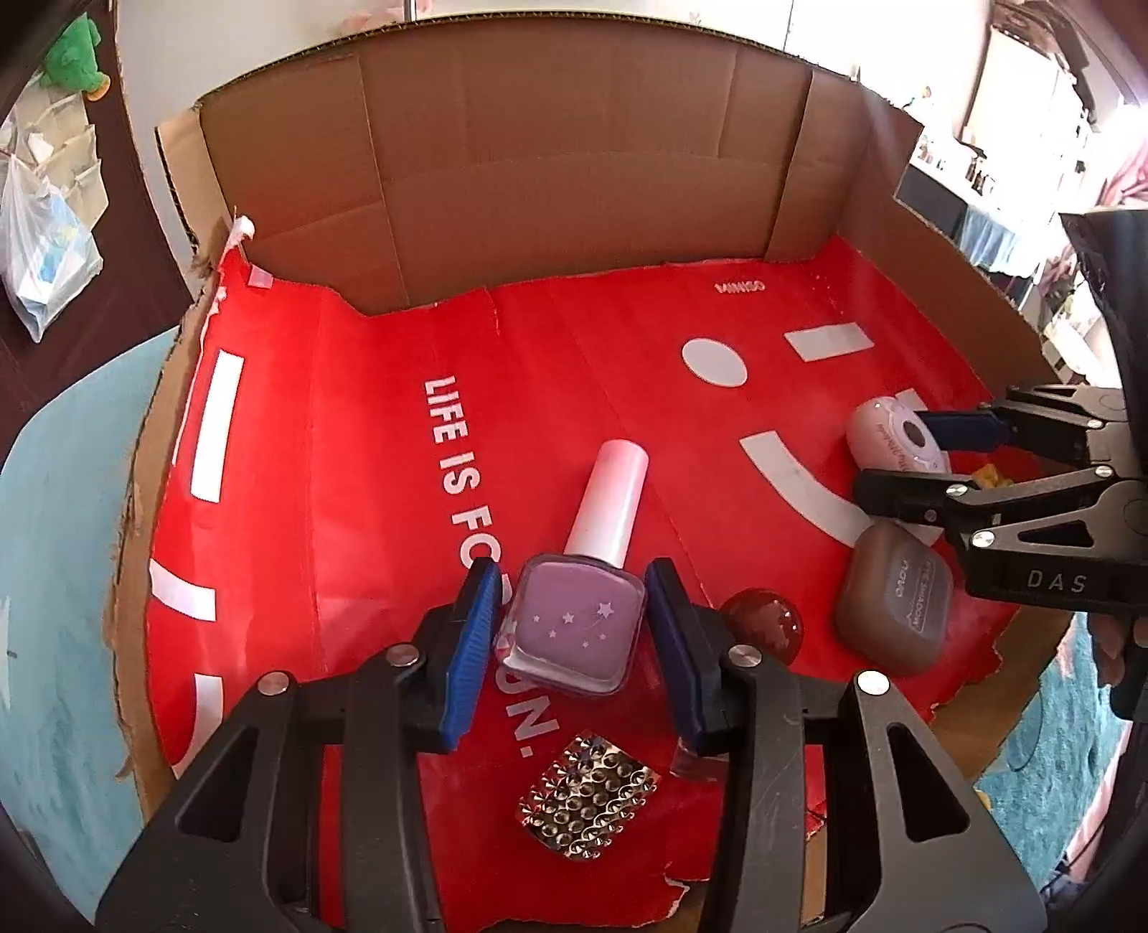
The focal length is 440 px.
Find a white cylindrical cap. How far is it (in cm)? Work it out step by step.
Location: (608, 509)
Edges: (584, 494), (637, 508)
Apparent span = sqrt((637 - 584)^2 + (508 - 494)^2) = 55 px
Physical span: about 1.6 cm
Depth = focal length * physical span / apparent span = 440 * 1.6 / 55 = 12.8 cm
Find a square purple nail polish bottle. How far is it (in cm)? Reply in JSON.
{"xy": [567, 633], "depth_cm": 10.2}
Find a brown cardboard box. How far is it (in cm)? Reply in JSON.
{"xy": [404, 166], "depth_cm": 14.2}
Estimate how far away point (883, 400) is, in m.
0.151
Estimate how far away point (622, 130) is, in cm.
15.6
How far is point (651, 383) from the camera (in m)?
0.176
